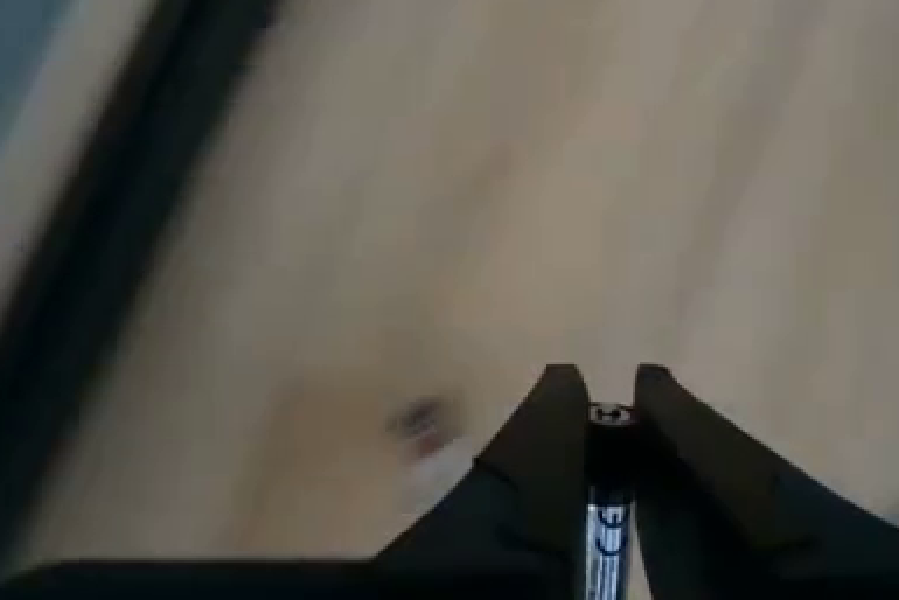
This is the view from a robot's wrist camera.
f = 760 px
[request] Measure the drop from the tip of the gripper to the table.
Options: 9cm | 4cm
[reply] 9cm
